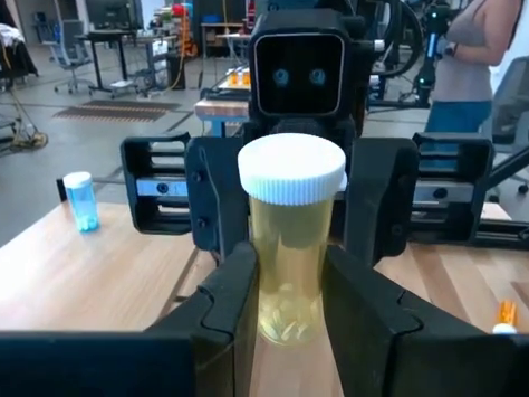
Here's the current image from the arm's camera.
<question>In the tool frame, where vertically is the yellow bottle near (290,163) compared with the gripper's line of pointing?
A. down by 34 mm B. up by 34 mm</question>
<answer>B. up by 34 mm</answer>
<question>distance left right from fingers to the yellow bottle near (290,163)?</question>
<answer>left by 3 mm</answer>
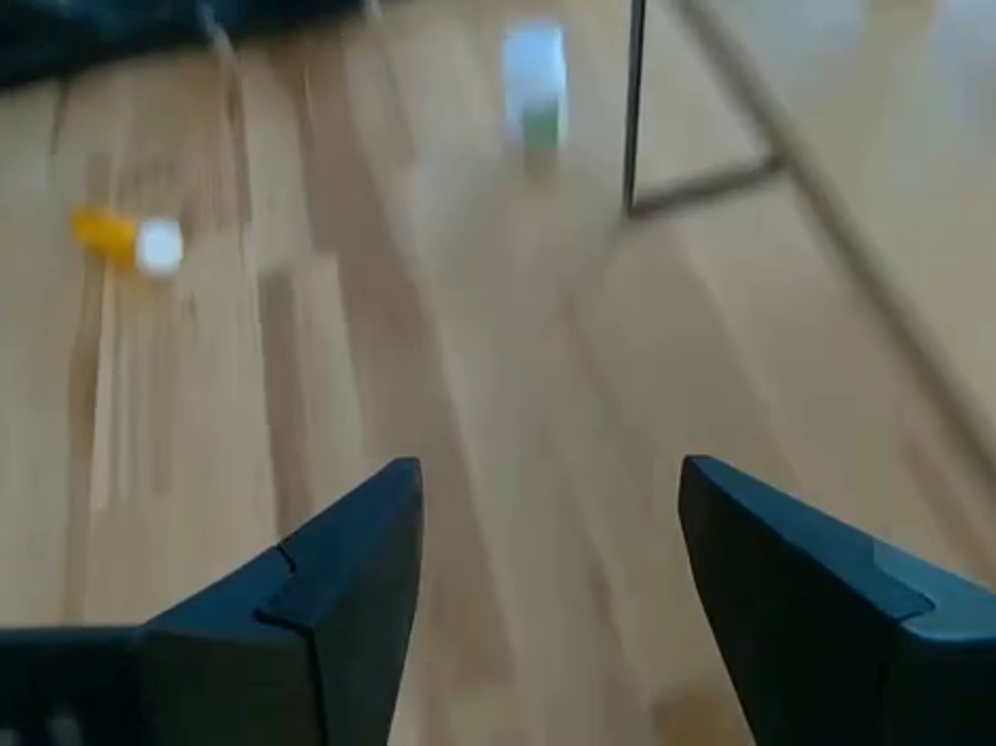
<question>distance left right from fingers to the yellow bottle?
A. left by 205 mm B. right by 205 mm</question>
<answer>A. left by 205 mm</answer>
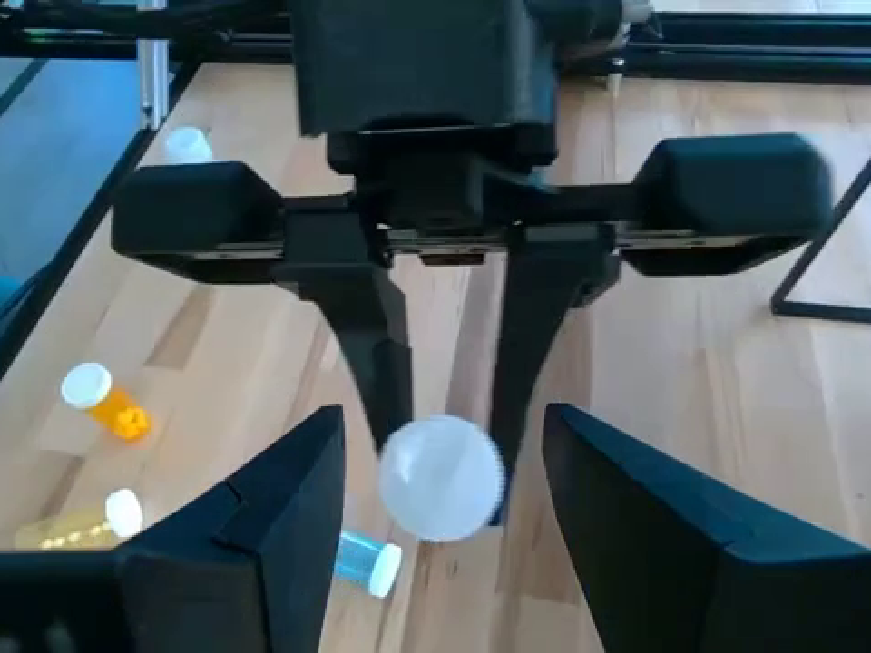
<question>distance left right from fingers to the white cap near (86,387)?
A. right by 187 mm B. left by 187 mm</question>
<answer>B. left by 187 mm</answer>
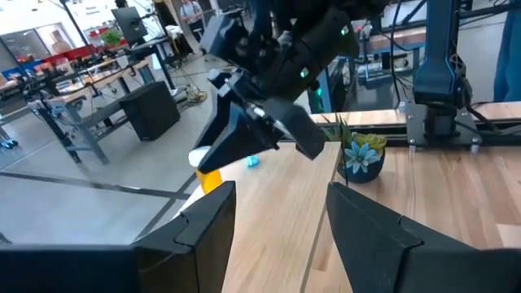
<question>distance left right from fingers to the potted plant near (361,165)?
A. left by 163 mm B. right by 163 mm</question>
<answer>B. right by 163 mm</answer>
